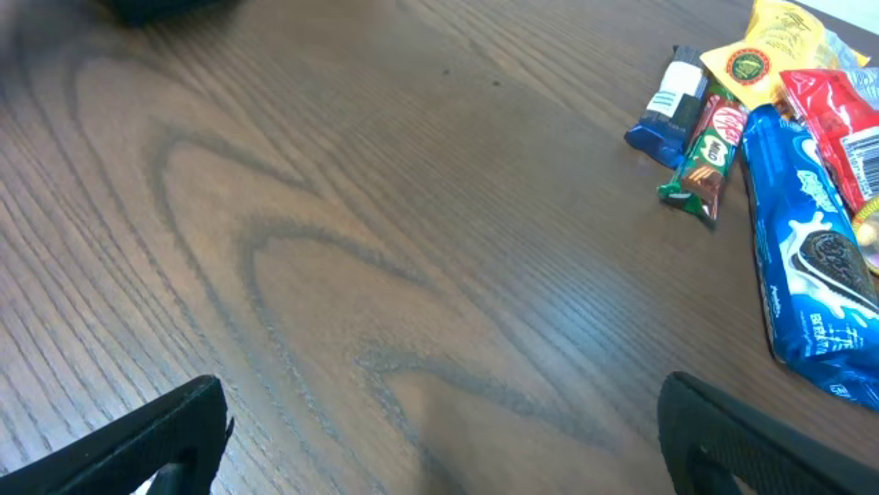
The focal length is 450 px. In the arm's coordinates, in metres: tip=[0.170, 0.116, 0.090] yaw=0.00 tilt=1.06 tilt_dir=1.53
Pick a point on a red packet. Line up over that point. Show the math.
Red packet: at (831, 95)
Spot straight below the gripper: (413, 483)
Gap right in the picture: about 0.265 m
Gap up in the picture: about 0.228 m
Picture right, in the arm's axes = (cos(yaw), sin(yaw)) = (cos(0.00), sin(0.00)) = (1.000, 0.000)
Picture up, in the arm's axes = (-sin(yaw), cos(yaw)) = (0.000, 1.000)
Move = gap right * picture right + gap up * picture up = 0.265 * (1.000, 0.000) + 0.228 * (0.000, 1.000) = (0.265, 0.228) m
Goal = tip + move = (0.170, 0.116) + (0.265, 0.228) = (0.435, 0.344) m
Distance to move = sqrt(0.265^2 + 0.228^2) = 0.350 m
Already lined up (within 0.02 m)? 0.350 >= 0.02, so no
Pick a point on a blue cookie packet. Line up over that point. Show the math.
Blue cookie packet: at (816, 281)
Spot straight below the gripper: (413, 483)
Gap right in the picture: about 0.185 m
Gap up in the picture: about 0.083 m
Picture right, in the arm's axes = (cos(yaw), sin(yaw)) = (cos(0.00), sin(0.00)) = (1.000, 0.000)
Picture up, in the arm's axes = (-sin(yaw), cos(yaw)) = (0.000, 1.000)
Move = gap right * picture right + gap up * picture up = 0.185 * (1.000, 0.000) + 0.083 * (0.000, 1.000) = (0.185, 0.083) m
Goal = tip + move = (0.170, 0.116) + (0.185, 0.083) = (0.355, 0.199) m
Distance to move = sqrt(0.185^2 + 0.083^2) = 0.203 m
Already lined up (within 0.02 m)? 0.203 >= 0.02, so no
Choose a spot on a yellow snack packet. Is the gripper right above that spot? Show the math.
Yellow snack packet: at (789, 43)
Spot straight below the gripper: (413, 483)
Gap right in the picture: about 0.271 m
Gap up in the picture: about 0.296 m
Picture right, in the arm's axes = (cos(yaw), sin(yaw)) = (cos(0.00), sin(0.00)) = (1.000, 0.000)
Picture up, in the arm's axes = (-sin(yaw), cos(yaw)) = (0.000, 1.000)
Move = gap right * picture right + gap up * picture up = 0.271 * (1.000, 0.000) + 0.296 * (0.000, 1.000) = (0.271, 0.296) m
Goal = tip + move = (0.170, 0.116) + (0.271, 0.296) = (0.441, 0.412) m
Distance to move = sqrt(0.271^2 + 0.296^2) = 0.401 m
Lined up (within 0.02 m)? 0.401 >= 0.02, so no
